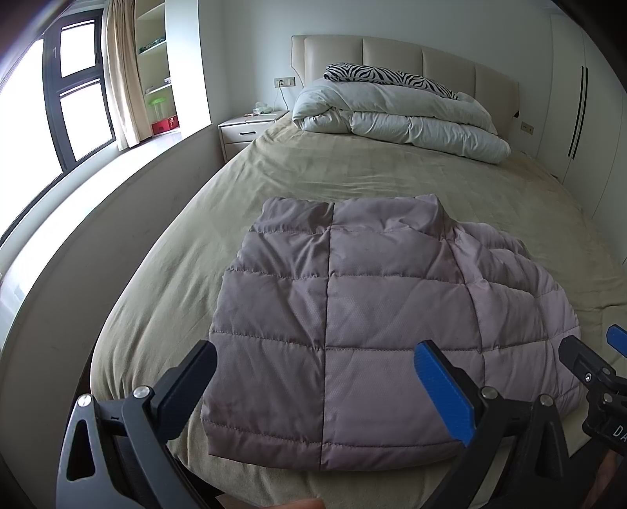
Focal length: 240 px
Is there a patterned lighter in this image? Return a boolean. false
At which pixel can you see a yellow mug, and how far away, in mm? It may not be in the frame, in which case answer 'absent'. absent
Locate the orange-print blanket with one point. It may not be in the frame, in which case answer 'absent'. absent
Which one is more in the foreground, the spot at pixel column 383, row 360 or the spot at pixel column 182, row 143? the spot at pixel column 383, row 360
